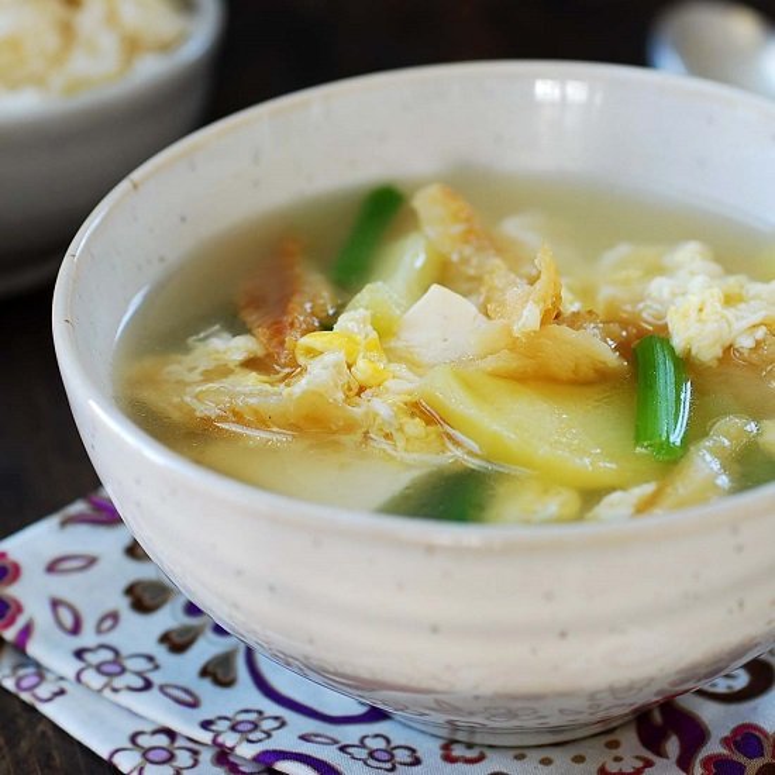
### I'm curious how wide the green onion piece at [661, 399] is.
about 0.9 centimeters

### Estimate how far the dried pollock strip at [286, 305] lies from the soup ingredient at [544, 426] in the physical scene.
about 6.7 centimeters

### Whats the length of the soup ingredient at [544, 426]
about 4.1 centimeters

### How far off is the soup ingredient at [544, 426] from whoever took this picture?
about 33.3 centimeters

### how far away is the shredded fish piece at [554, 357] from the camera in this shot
about 34.4 centimeters

